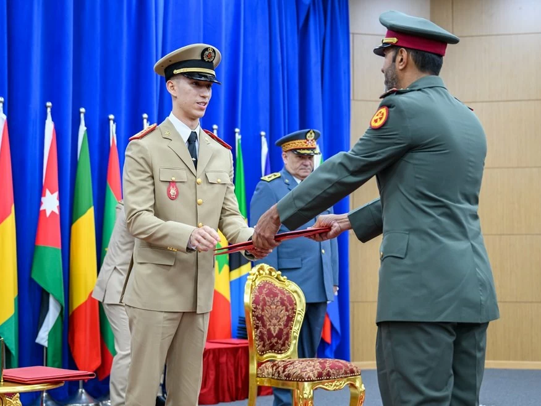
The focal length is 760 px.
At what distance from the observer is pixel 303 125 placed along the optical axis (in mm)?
6725

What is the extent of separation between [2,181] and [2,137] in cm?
26

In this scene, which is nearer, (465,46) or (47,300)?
(47,300)

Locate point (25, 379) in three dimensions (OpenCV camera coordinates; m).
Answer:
(-1.05, 0.75, 3.25)

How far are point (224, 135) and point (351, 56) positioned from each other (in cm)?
172

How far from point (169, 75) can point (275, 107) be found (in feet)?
11.3

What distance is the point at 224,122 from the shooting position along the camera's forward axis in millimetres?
6013

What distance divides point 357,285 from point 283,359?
10.1 ft

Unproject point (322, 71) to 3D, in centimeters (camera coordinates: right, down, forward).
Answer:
(47, -119, 688)

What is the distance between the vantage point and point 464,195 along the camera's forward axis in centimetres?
213

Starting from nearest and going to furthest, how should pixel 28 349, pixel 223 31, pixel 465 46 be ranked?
pixel 28 349 → pixel 223 31 → pixel 465 46

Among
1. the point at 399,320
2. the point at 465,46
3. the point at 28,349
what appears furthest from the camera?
the point at 465,46

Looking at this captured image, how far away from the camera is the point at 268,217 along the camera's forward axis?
2389 mm

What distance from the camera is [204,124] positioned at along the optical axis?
5820 mm

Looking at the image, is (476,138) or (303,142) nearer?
(476,138)

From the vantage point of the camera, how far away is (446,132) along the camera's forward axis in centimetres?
210

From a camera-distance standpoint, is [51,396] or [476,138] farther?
[51,396]

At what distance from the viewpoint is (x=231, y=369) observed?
17.1 feet

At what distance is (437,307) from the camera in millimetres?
2041

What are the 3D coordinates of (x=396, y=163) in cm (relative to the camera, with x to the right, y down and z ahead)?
(35, -11, 215)

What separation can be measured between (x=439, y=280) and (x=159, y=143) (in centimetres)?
123

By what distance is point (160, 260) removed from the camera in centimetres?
274

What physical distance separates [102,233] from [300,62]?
2.67 metres
